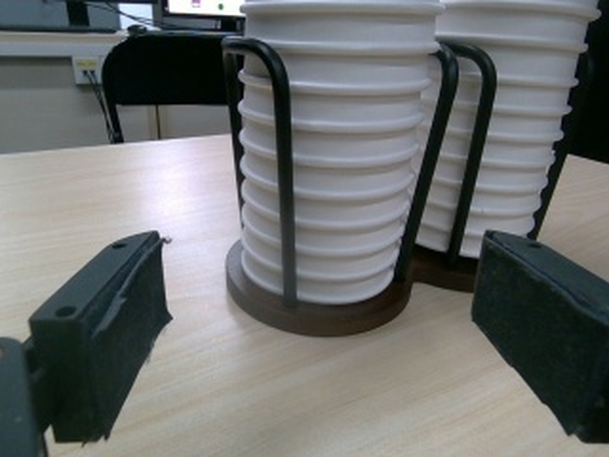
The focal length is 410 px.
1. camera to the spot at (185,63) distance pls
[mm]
948
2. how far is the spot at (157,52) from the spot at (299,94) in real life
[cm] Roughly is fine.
89
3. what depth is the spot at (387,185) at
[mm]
186
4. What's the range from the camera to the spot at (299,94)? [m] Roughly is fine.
0.16
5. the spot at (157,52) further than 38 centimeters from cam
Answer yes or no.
Yes
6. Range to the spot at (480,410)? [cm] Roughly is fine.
17
